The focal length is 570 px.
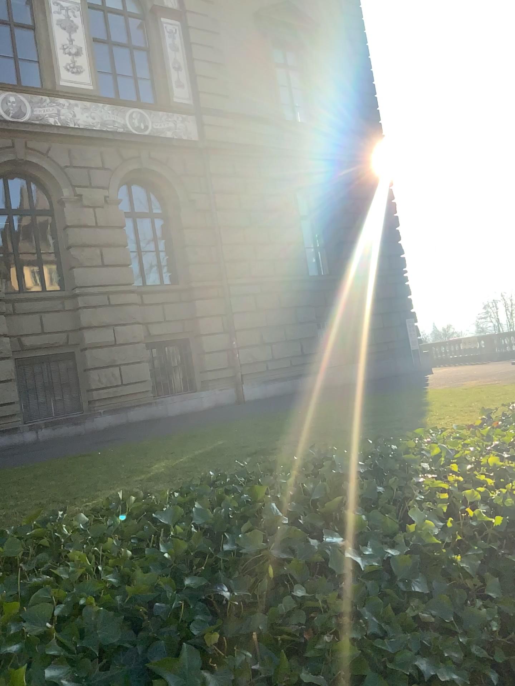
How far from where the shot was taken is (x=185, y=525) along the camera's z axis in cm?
118

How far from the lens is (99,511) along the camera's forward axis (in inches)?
55.2

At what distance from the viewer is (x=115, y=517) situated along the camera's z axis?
1.33m

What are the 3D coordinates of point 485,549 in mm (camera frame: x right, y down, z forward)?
(465, 434, 1159)

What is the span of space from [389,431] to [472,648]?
0.95m

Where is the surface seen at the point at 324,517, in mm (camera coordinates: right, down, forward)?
(149, 397, 1247)

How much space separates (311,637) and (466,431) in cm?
113

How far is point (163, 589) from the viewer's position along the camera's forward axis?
3.22 feet

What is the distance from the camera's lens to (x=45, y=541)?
1277 millimetres

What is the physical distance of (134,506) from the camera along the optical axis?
1.47 meters

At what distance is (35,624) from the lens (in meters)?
0.88

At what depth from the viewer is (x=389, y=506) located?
127 cm

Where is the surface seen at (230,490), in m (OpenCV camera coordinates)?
(-0.06, 0.39, 1.42)

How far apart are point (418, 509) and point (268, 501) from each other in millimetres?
334

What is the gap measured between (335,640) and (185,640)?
23 centimetres

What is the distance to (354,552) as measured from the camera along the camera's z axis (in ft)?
3.56
